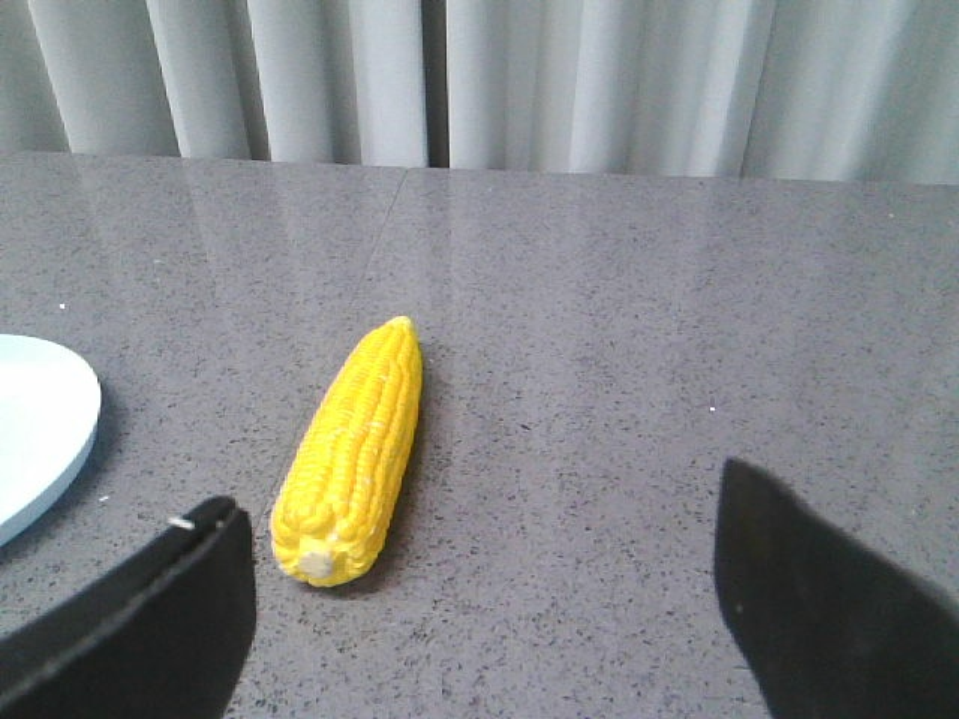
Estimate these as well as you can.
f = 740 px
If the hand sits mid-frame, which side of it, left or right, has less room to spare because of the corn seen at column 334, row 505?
Left
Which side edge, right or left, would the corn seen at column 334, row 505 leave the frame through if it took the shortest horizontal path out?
Left
